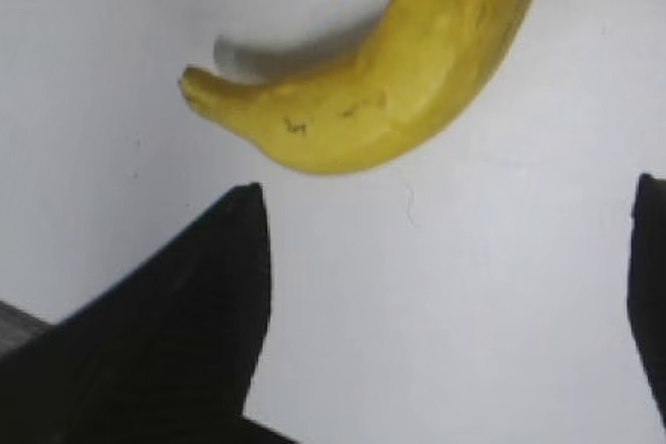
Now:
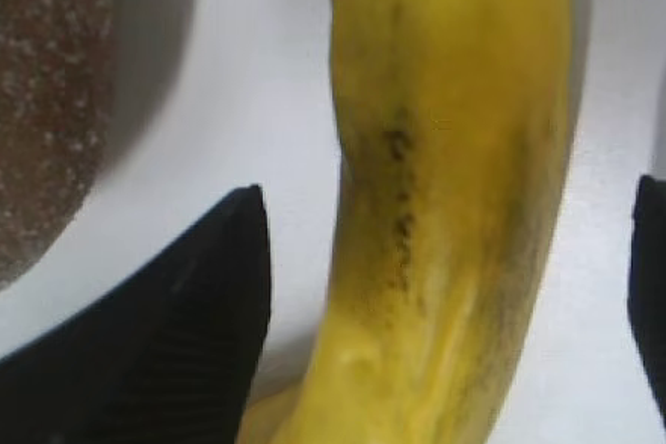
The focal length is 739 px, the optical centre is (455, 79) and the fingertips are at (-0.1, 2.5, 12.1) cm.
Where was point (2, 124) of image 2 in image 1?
out of view
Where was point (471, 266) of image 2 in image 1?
out of view
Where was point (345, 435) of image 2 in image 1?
[420, 21]
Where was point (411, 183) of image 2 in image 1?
out of view
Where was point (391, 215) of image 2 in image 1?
out of view
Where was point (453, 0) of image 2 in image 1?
out of view
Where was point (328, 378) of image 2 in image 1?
out of view
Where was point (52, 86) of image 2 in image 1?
out of view
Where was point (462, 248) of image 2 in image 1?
out of view
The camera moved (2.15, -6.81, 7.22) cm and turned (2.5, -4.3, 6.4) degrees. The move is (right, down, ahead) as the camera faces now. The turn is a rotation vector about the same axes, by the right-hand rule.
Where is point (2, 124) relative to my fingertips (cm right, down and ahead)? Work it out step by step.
Match in image 1: out of view, so can't triangulate
Depth by eye: about 11.9 cm
Right of the camera = (x - centre x) * depth / focal length = (2 - 455) * 11.9 / 739 = -7.3 cm
Down from the camera = (y - centre y) * depth / focal length = (124 - 79) * 11.9 / 739 = 0.7 cm
From the fingertips = (right, down, depth) - fingertips = (-7.3, 0.7, 11.9) - (-0.1, 2.5, 12.1) = (-7.2, -1.8, -0.2) cm
Between the fingers? no
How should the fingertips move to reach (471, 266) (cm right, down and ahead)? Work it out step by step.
Match in image 1: out of view, so can't triangulate
Depth by eye: about 10.7 cm
Right of the camera = (x - centre x) * depth / focal length = (471 - 455) * 10.7 / 739 = 0.2 cm
Down from the camera = (y - centre y) * depth / focal length = (266 - 79) * 10.7 / 739 = 2.7 cm
From the fingertips = (right, down, depth) - fingertips = (0.2, 2.7, 10.7) - (-0.1, 2.5, 12.1) = (0.3, 0.2, -1.4) cm
Between the fingers? yes
